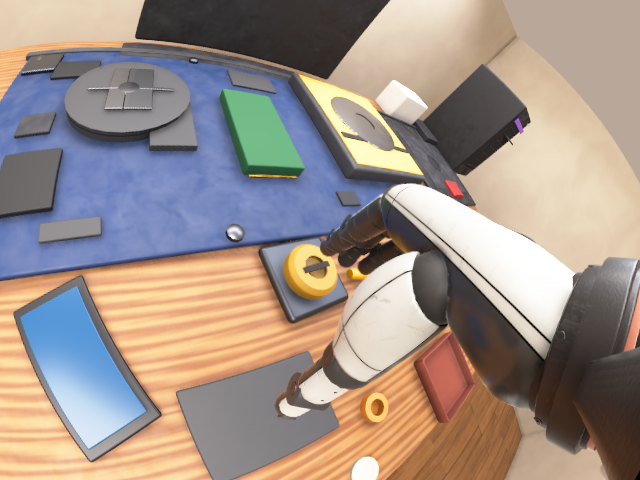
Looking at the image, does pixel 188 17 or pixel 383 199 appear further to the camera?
pixel 188 17

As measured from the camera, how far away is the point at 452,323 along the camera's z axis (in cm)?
8.5

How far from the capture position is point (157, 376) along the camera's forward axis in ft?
0.810

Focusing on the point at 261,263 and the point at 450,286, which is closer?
the point at 450,286

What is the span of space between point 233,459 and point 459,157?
5.022ft

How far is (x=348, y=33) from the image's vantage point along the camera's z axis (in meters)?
0.799

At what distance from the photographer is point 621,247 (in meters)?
1.120

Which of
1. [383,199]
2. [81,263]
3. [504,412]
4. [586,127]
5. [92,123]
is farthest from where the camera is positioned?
[504,412]

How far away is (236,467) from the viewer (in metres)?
0.227

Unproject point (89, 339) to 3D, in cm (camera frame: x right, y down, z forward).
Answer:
(-26.3, 11.4, 20.9)

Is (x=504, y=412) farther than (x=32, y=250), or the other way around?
(x=504, y=412)

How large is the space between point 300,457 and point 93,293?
0.346 m

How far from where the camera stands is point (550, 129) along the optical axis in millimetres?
1492

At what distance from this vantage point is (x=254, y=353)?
13.07 inches

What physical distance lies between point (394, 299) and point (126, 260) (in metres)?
0.335

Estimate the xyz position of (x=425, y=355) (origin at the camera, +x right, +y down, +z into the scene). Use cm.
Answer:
(21.3, 23.3, 47.4)

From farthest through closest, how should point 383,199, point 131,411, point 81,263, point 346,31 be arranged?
point 346,31
point 81,263
point 131,411
point 383,199

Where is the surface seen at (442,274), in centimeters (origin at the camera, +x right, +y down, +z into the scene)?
(4.6, 1.3, 9.2)

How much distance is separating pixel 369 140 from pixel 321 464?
76.8 centimetres

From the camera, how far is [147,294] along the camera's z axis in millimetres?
289

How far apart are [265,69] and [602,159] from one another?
8.032 ft

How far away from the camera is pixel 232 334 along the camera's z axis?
329 mm

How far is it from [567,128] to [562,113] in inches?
5.31
